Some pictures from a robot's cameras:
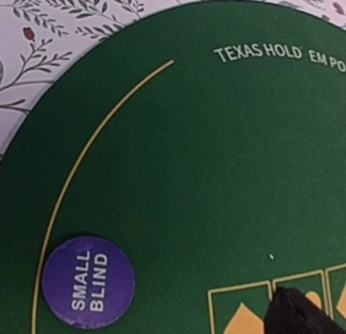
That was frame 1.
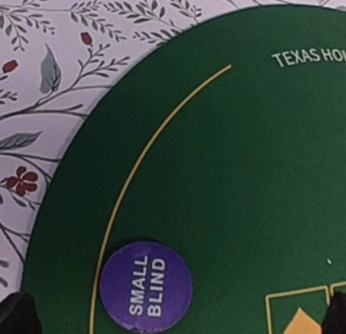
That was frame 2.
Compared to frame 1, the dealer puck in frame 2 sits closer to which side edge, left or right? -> right
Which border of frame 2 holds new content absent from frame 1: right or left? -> left
